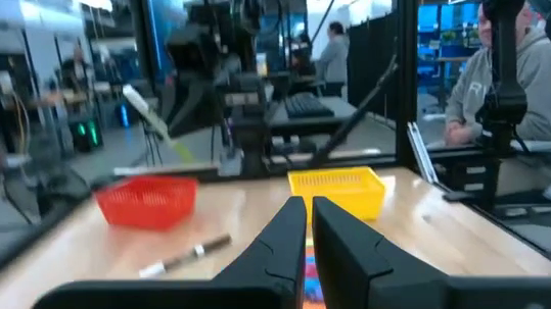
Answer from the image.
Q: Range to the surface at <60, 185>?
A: Roughly 234.4 centimetres
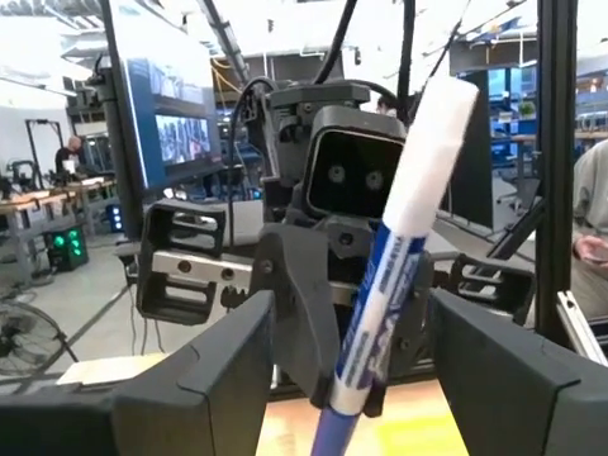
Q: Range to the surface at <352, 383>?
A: Roughly 10.5 centimetres
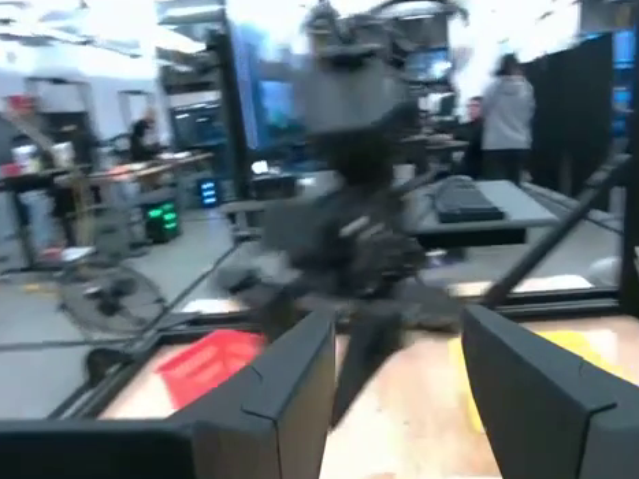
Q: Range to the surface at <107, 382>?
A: Roughly 59.4 centimetres
